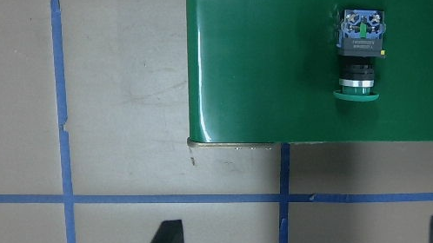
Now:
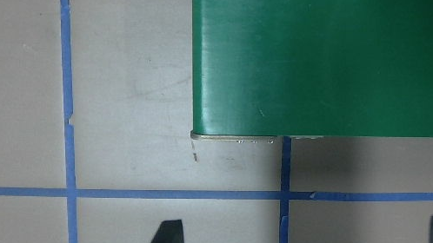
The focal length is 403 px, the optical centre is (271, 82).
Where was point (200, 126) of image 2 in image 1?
[197, 134]
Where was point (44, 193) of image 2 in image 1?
[41, 199]
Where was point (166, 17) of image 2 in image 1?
[160, 20]
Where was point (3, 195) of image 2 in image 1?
[0, 202]
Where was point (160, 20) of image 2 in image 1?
[154, 23]
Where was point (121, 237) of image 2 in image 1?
[120, 242]
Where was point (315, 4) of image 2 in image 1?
[313, 8]
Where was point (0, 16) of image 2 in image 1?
out of view
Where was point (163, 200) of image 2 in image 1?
[161, 205]
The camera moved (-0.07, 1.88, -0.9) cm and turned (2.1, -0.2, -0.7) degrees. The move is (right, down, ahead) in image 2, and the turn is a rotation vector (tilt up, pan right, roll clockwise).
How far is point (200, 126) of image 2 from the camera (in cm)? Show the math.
In image 1: (197, 134)
Lens distortion: small
Corrected for the turn = (197, 134) rotated by (-2.1, 0.2, 0.7) degrees = (197, 148)
Parallax in y = 148 - 126 = 22 px
Pixels from centre = 148 - 82 = 66 px
Depth = (focal length × move down - pixels from centre × move ahead) / parallax = (403 × 1.88 - 66 × (-0.9)) / 22 = (757.64 - (-59.4)) / 22 = 817.04 / 22 = 37.1 cm
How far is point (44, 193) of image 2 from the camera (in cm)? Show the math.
In image 1: (41, 199)
Lens distortion: small
Corrected for the turn = (41, 199) rotated by (-2.1, 0.2, 0.7) degrees = (39, 212)
Parallax in y = 212 - 193 = 19 px
Pixels from centre = 212 - 82 = 130 px
Depth = (focal length × move down - pixels from centre × move ahead) / parallax = (403 × 1.88 - 130 × (-0.9)) / 19 = (757.64 - (-117)) / 19 = 874.64 / 19 = 46.0 cm
